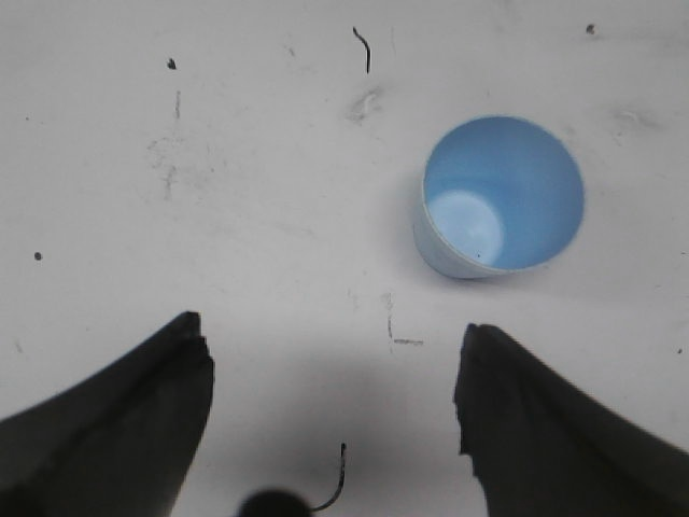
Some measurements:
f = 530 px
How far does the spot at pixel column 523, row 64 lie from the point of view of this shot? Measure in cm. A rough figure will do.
35 cm.
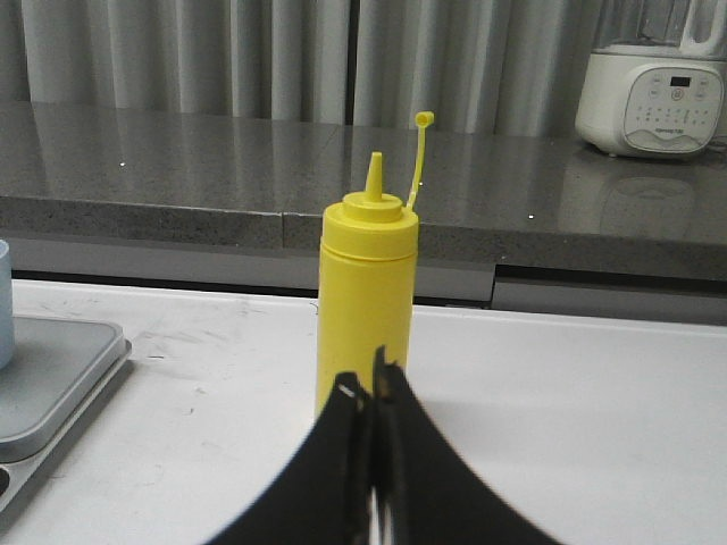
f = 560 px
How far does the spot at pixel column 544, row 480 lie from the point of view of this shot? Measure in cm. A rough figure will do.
37 cm.
